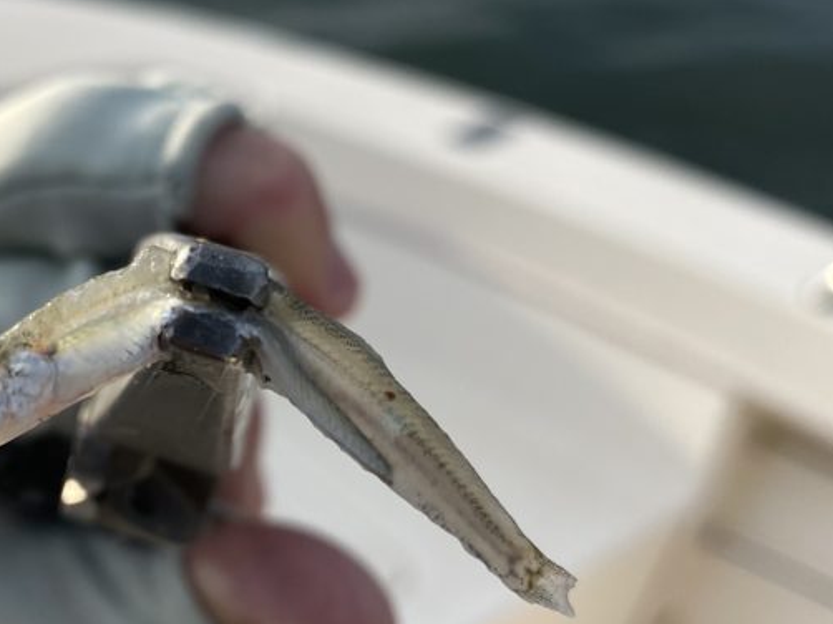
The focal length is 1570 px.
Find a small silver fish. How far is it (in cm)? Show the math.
Pixel: (277, 357)
Edges: (7, 332), (573, 576)
Size in pixels = sqrt((573 - 7)^2 + (576 - 332)^2) = 616 px
Real size: about 6.6 cm
Distance = focal length * real size / size in pixels = 1570 * 6.6 / 616 = 16.8 cm
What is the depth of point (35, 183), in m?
0.25
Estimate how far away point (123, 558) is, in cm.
25.7
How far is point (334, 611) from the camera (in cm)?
24.6
